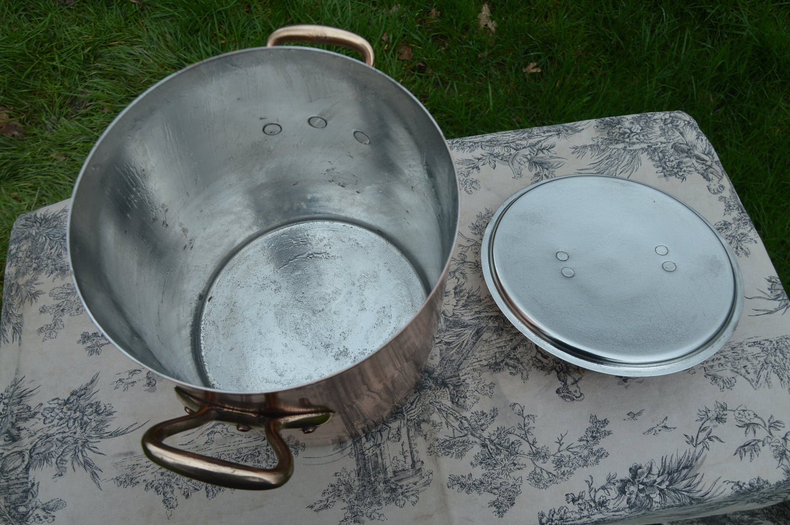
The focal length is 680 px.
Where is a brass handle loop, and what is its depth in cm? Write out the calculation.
Pixel: (221, 466)
Edges: (144, 450), (330, 417)
Apparent span = sqrt((330 - 144)**2 + (450 - 417)**2) = 189 px
Real span ~ 12.6 cm
Distance = focal length * real span / apparent span = 680 * 12.6 / 189 = 45.3 cm
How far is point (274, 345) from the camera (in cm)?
63.4
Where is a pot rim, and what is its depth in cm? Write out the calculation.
Pixel: (198, 65)
Edges: (69, 251), (454, 172)
Apparent span = sqrt((454 - 69)**2 + (251 - 172)**2) = 393 px
Real span ~ 32.6 cm
Distance = focal length * real span / apparent span = 680 * 32.6 / 393 = 56.4 cm
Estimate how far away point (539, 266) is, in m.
0.597
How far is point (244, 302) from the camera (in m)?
0.673
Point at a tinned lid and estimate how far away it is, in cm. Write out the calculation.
Pixel: (612, 274)
Edges: (486, 231), (739, 317)
Apparent span = sqrt((739 - 486)**2 + (317 - 231)**2) = 267 px
Real span ~ 23.4 cm
Distance = focal length * real span / apparent span = 680 * 23.4 / 267 = 59.6 cm
